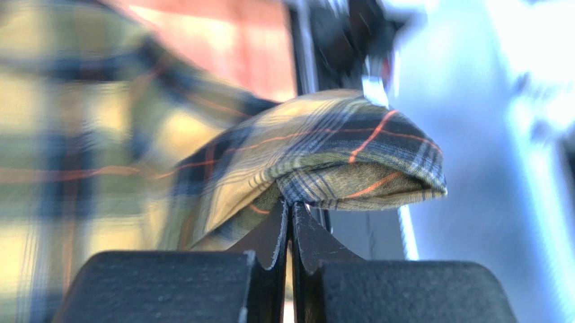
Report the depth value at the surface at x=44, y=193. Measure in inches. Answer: Around 9.9 in.
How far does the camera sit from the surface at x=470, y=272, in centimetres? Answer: Maybe 3.2 cm.
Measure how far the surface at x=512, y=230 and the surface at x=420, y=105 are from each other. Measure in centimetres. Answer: approx 29.0 cm
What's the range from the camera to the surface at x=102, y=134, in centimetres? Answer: Looks like 27.9 cm.
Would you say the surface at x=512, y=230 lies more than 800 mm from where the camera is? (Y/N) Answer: N.
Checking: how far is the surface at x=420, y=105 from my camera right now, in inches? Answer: It's about 19.5 in away.
